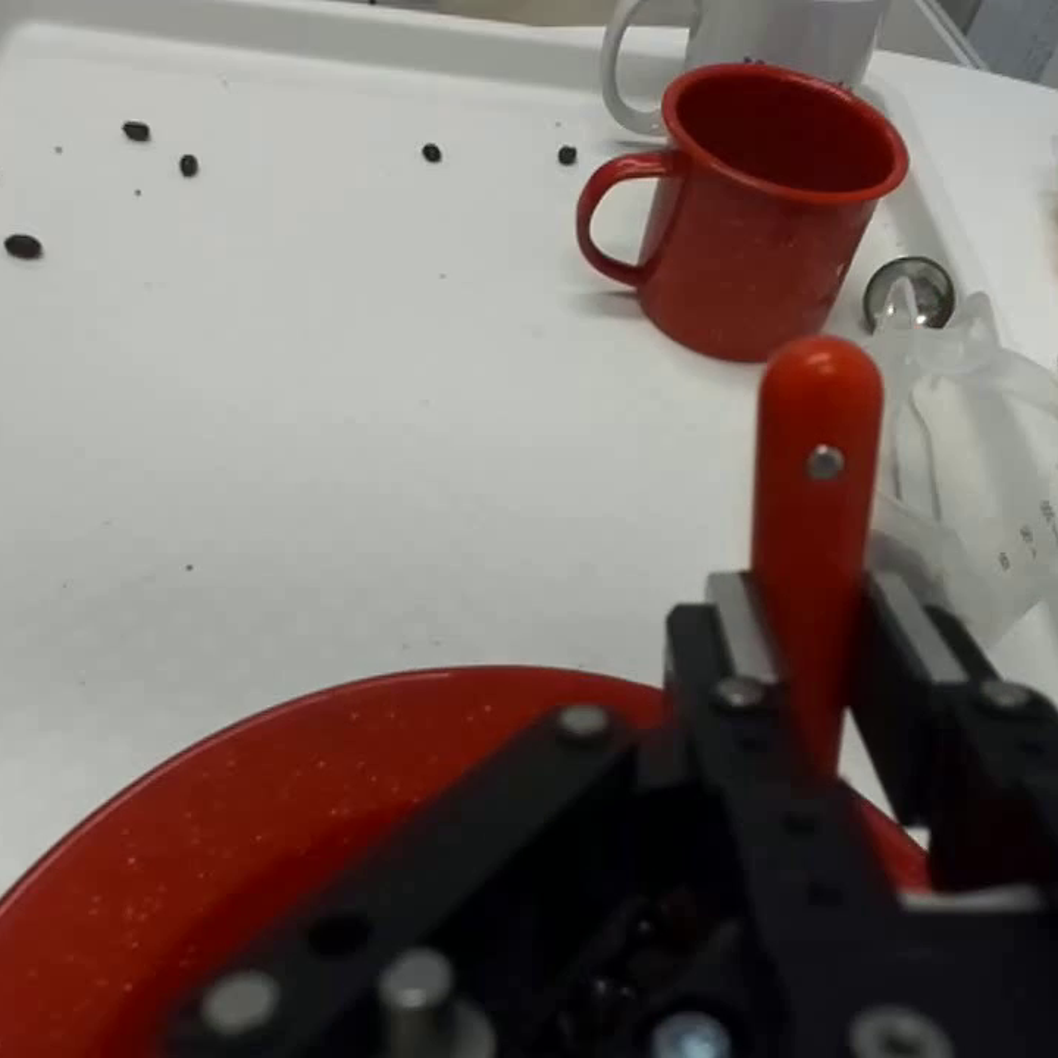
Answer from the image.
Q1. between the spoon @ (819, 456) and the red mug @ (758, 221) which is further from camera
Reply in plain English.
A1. Of the pair the spoon @ (819, 456) and the red mug @ (758, 221), the one farther out is the red mug.

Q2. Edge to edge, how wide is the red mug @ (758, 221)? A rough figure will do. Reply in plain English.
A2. In reality, the red mug @ (758, 221) is 8 centimeters wide.

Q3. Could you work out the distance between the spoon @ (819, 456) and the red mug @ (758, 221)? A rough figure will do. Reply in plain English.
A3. The 3D distance between the spoon @ (819, 456) and the red mug @ (758, 221) comes to 24 centimeters.

